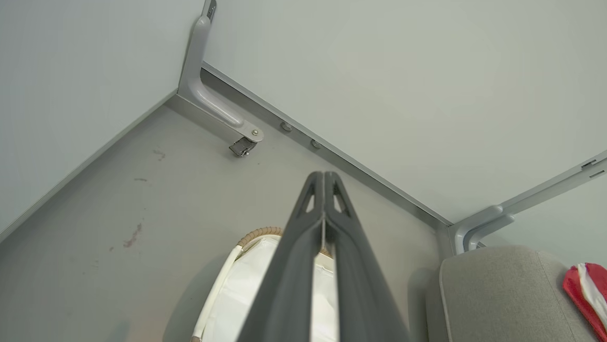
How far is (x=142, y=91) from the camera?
0.43 meters

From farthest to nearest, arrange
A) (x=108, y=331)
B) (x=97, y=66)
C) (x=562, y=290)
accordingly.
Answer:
(x=562, y=290) → (x=108, y=331) → (x=97, y=66)

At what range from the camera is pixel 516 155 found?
2.083 ft

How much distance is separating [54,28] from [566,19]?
754 mm

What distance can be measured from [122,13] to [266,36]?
33.9 cm

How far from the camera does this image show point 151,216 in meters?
0.48

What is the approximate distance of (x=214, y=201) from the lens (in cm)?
55.6

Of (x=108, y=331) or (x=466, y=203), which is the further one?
(x=466, y=203)

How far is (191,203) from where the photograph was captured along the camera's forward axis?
1.739ft

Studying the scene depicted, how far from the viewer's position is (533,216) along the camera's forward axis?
0.77 m

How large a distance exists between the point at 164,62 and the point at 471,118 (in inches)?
26.40

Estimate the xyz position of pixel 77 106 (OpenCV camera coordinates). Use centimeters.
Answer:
(-27.1, -7.7, 30.5)

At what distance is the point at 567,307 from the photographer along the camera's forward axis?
0.41 meters

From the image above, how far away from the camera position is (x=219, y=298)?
0.39m

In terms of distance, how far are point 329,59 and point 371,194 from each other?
1.523 feet

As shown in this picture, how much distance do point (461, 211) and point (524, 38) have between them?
545 mm

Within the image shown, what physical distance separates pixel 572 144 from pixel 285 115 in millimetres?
743

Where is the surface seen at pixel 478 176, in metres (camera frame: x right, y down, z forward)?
(0.509, 0.017, 0.706)

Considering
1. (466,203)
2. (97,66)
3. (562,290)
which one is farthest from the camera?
(466,203)

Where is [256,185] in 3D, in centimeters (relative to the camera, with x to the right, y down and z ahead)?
(-11.3, 3.6, 63.4)

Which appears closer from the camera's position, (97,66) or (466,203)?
(97,66)

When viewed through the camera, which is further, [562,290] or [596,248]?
[596,248]

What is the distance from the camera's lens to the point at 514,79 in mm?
511
